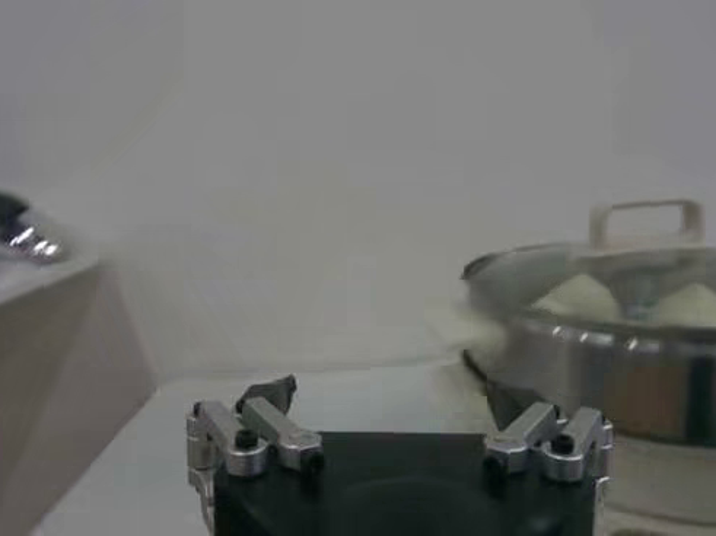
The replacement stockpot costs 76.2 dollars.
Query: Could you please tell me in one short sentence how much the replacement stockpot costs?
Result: The replacement stockpot costs 76.2 dollars.
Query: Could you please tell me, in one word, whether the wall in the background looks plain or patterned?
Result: Plain
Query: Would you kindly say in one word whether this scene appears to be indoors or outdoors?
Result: Indoors
Query: How far into the scene is the covered steamer at pixel [664, 364], counting from the camera? Give it in cm. Tell me briefly.
Result: About 25.9 cm from the camera.
Query: I need the actual distance from the covered steamer at pixel [664, 364] to the point at [239, 89], not the on-screen one. Give it in cm. Answer in a sentence.
Result: That's roughly 63.7 cm.
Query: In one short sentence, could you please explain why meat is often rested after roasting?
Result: Resting helps the meat keep more of its juices when it is sliced.
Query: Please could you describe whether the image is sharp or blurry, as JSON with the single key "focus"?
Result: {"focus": "blurry"}
